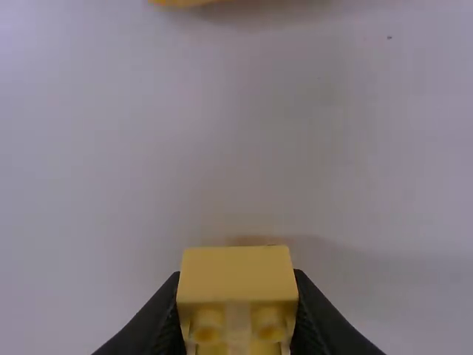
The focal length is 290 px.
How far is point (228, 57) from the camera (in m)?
0.08
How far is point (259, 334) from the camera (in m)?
0.08
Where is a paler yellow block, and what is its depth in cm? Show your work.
Location: (237, 299)
Opposite edges: (177, 300), (297, 300)
Size in pixels = 297 - 177 = 120 px
Real size: about 3.2 cm
Depth = focal length * real size / size in pixels = 290 * 3.2 / 120 = 7.7 cm
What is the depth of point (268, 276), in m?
0.08
